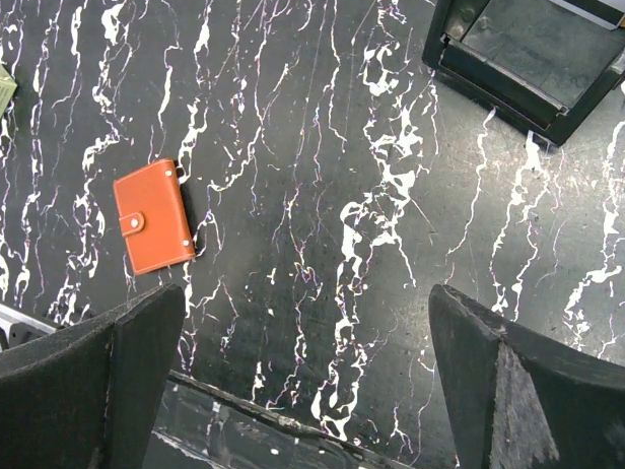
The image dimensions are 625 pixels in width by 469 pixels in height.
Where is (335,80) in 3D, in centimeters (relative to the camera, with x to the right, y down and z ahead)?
(2.0, -13.5, 38.7)

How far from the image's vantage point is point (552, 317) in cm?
32.6

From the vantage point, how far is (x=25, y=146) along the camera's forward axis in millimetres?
549

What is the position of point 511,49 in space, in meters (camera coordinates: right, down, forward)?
(0.151, -0.140, 0.327)

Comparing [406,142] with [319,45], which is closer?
[406,142]

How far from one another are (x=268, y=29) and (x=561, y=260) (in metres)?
0.32

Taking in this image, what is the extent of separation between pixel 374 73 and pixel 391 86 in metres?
0.02

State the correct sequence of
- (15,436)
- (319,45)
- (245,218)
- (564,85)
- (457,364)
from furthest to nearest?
(245,218) > (319,45) > (564,85) > (457,364) > (15,436)

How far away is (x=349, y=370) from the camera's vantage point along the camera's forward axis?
39.4 centimetres

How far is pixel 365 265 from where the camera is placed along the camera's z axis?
0.38 metres

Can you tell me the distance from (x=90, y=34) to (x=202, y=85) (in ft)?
0.55

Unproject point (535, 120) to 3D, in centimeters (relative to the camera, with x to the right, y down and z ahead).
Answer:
(15.4, -7.9, 29.9)

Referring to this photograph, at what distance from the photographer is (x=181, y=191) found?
1.504 ft

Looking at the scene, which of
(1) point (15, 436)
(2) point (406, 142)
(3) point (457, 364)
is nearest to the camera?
(1) point (15, 436)

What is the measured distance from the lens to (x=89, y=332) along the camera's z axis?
98 mm

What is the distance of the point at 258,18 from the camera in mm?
415

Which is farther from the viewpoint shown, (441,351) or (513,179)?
(513,179)

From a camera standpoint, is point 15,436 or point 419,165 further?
point 419,165

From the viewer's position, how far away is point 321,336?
1.323ft

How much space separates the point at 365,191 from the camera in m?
0.38

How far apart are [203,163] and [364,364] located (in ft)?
0.82

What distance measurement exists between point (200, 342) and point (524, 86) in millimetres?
373

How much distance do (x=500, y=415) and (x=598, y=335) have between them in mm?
288
